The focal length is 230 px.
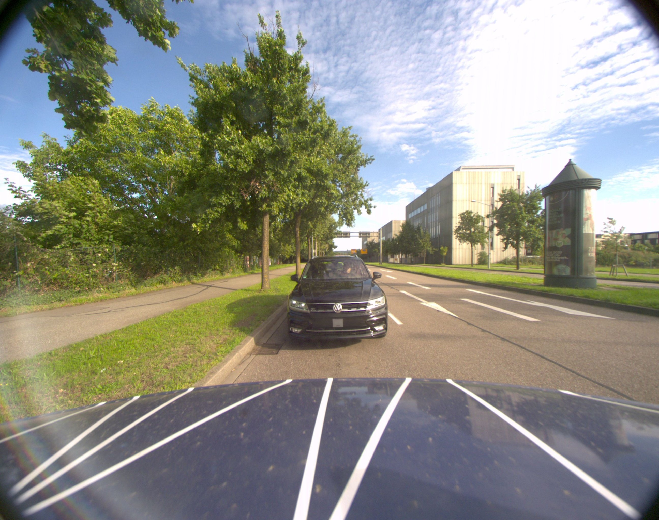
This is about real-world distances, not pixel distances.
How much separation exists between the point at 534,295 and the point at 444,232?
59.5 meters

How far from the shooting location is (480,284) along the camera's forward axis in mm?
12217

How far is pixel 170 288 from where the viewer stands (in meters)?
11.1

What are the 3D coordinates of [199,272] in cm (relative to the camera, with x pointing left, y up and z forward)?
(781, -60, 1376)

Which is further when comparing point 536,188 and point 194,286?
point 536,188

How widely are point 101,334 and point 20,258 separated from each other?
3.84 meters

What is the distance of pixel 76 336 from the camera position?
468 cm

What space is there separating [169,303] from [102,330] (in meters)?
3.23

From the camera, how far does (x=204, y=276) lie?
14387 millimetres

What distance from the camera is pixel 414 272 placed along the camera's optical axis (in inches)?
863

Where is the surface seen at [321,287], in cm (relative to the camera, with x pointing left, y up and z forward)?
(19, -52, 480)

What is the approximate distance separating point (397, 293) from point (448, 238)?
57.8 metres

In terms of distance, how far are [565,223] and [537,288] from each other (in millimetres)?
2981

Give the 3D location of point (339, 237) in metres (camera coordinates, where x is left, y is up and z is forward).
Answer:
(-1.63, 4.97, 45.00)

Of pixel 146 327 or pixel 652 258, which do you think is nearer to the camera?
pixel 146 327

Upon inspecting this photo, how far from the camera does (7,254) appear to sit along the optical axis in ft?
19.1

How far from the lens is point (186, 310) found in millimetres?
7212

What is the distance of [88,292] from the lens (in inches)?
294

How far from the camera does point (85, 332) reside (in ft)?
16.3

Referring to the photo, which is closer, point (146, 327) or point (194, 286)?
point (146, 327)

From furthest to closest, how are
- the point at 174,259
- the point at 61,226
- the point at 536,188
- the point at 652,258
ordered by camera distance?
1. the point at 652,258
2. the point at 536,188
3. the point at 174,259
4. the point at 61,226

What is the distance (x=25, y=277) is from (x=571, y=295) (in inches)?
646

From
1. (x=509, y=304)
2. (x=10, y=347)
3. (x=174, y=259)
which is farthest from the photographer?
(x=174, y=259)
